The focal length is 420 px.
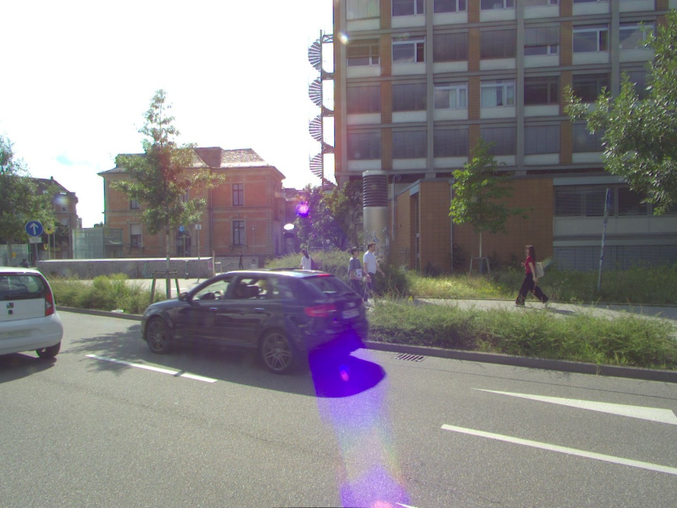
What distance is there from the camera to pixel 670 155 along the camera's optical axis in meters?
5.88

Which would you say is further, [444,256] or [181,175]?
[444,256]

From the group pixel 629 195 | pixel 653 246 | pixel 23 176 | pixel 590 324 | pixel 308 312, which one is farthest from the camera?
pixel 629 195

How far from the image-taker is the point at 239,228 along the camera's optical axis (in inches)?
1836

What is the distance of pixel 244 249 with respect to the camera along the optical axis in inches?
1825

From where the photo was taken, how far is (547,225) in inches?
823

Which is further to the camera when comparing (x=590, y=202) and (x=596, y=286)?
(x=590, y=202)

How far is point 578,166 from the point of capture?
32.5 metres

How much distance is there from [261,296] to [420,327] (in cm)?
301

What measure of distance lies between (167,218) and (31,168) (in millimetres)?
10649

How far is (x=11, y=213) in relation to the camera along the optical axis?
54.3 feet

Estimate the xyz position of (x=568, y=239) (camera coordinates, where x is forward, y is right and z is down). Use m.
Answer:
(21.00, 11.27, -0.67)

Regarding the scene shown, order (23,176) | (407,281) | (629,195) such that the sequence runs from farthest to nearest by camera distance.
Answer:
1. (629,195)
2. (23,176)
3. (407,281)

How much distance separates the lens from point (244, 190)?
1827 inches

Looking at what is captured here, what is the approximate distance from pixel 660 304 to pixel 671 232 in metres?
12.2

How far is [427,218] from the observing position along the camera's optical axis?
849 inches

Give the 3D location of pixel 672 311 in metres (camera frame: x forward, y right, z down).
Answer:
(10.38, 8.02, 1.33)

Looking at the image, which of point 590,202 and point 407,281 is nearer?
point 407,281

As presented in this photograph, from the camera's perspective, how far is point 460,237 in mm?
21398

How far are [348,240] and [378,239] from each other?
24.2m

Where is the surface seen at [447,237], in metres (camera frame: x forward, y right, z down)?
(21.48, 5.49, -0.80)

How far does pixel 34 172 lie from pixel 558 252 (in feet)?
82.0

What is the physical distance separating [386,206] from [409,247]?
383 inches
